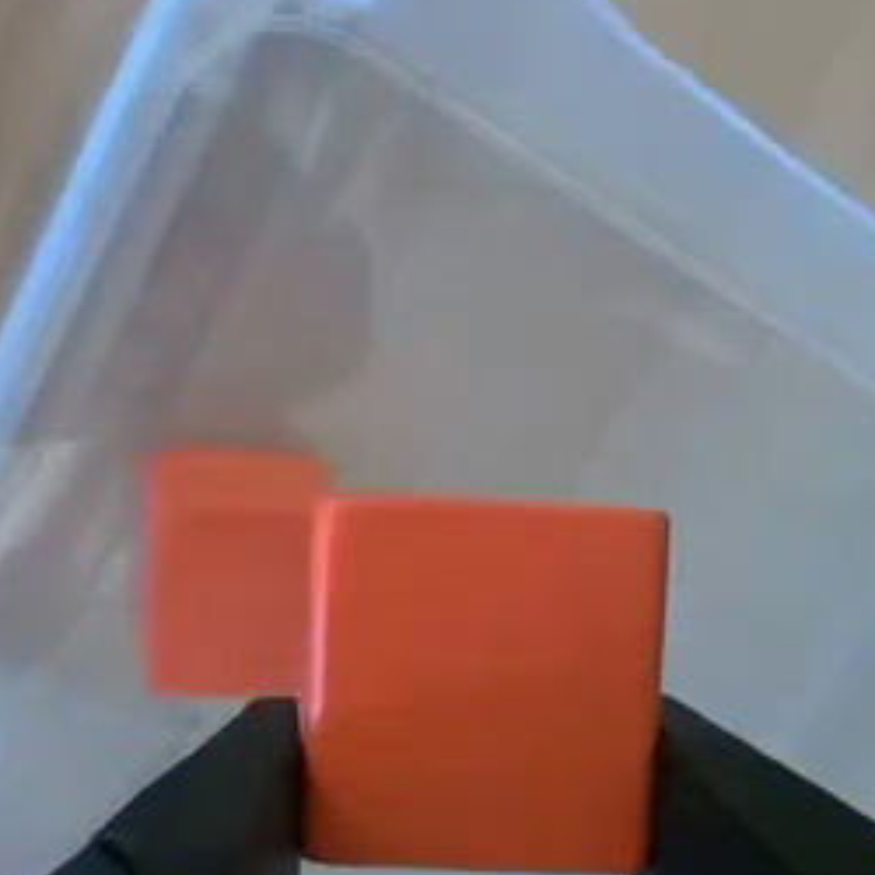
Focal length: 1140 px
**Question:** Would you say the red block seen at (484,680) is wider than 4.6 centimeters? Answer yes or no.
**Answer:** no

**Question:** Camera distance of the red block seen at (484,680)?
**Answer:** Its depth is about 9.4 centimeters.

